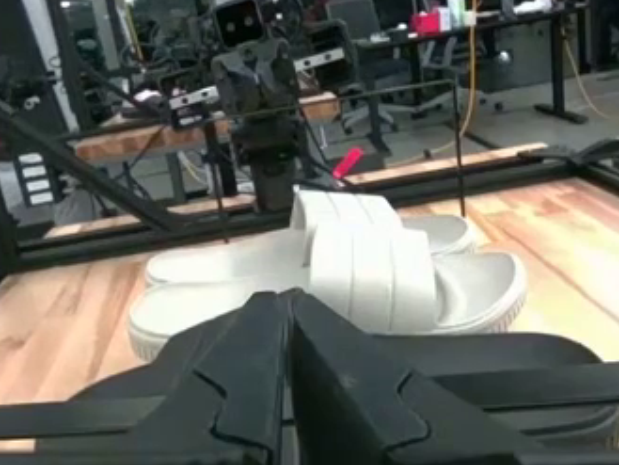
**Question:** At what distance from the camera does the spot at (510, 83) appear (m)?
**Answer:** 5.198 meters

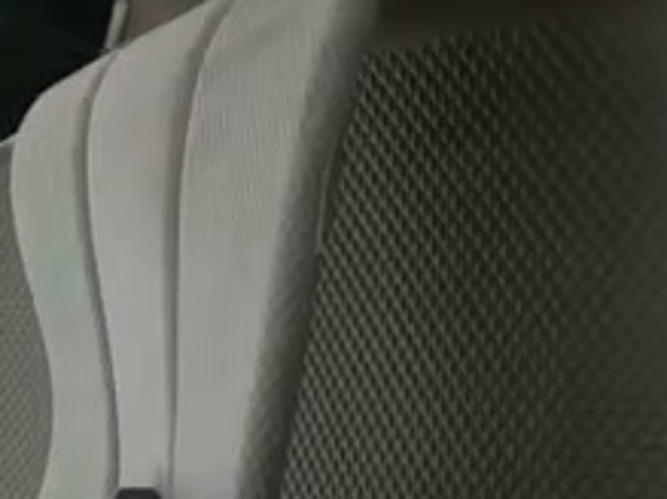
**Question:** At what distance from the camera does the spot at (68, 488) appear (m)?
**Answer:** 0.123 meters

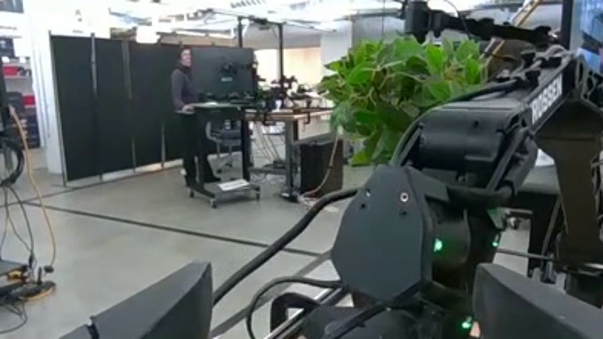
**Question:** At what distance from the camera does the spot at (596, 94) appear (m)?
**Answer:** 0.491 meters

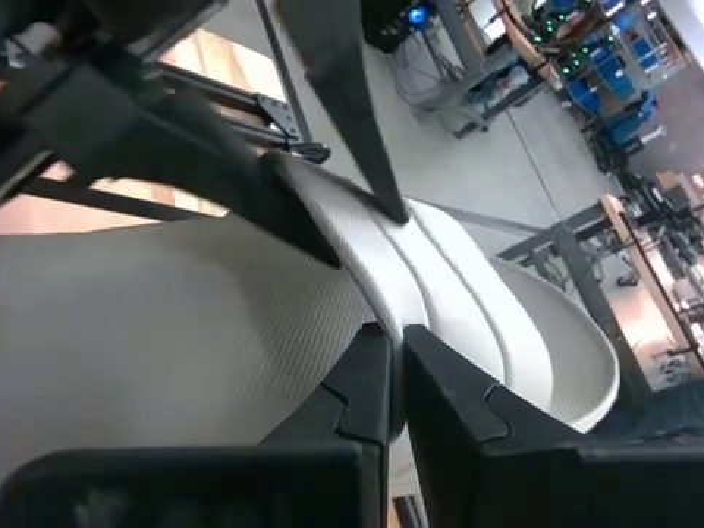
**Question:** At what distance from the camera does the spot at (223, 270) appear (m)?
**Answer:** 0.145 meters

